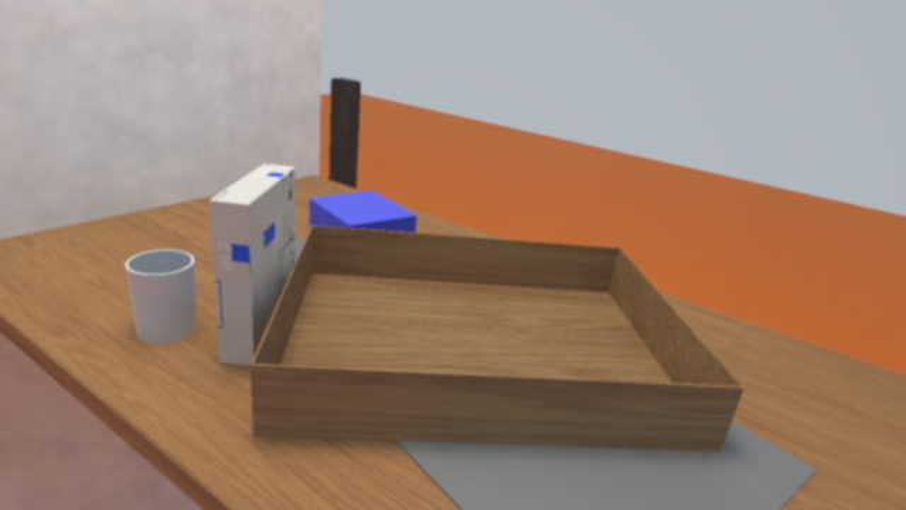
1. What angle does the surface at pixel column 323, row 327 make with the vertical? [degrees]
90
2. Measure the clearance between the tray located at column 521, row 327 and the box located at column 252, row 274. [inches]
0.2
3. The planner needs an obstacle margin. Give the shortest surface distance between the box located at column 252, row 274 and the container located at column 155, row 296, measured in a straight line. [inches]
1.7
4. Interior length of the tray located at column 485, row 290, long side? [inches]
15.0
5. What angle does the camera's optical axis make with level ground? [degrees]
23
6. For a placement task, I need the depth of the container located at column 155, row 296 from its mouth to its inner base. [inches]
2.8
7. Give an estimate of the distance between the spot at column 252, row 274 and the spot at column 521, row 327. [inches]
11.7
